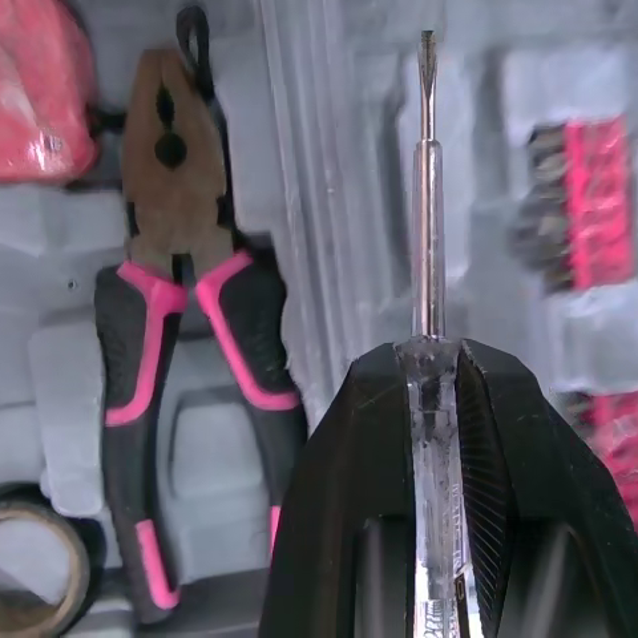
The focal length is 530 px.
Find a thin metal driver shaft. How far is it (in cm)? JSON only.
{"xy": [427, 205], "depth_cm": 9.9}
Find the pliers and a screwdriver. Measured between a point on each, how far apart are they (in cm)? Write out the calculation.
Pliers: pixel (176, 186), depth ≈ 13.8 cm
Screwdriver: pixel (439, 471), depth ≈ 9.6 cm
Gap in the image plane ≈ 9.0 cm
Depth gap = 13.8 - 9.6 = 4.2 cm
Straight-line distance = √(gap in the image plane² + depth gap²) = √(9.0² + 4.2²) = 9.9 cm
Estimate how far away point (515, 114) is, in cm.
14.7
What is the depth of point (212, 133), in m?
0.140
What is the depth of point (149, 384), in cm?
13.9
